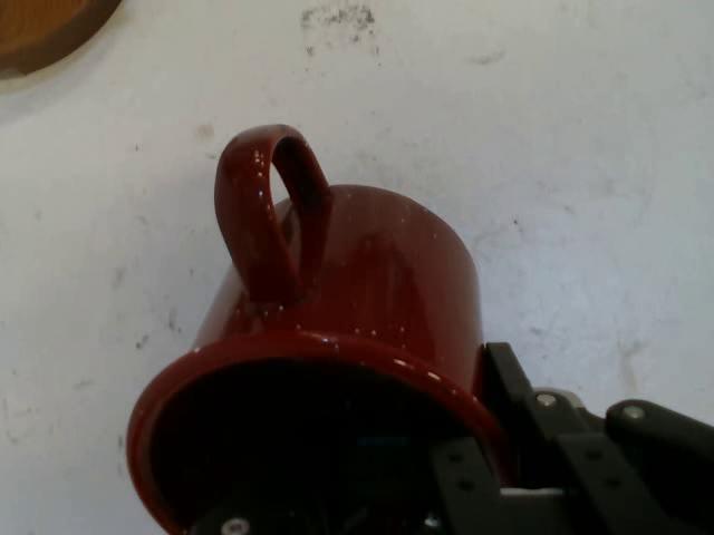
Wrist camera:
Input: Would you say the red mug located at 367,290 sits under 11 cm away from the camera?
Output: No
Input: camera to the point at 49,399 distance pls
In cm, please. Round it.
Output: About 30 cm
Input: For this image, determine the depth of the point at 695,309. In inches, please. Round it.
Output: About 10 in
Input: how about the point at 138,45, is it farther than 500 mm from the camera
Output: No
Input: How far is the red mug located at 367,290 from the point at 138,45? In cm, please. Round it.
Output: About 25 cm
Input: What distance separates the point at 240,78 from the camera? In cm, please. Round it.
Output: About 32 cm
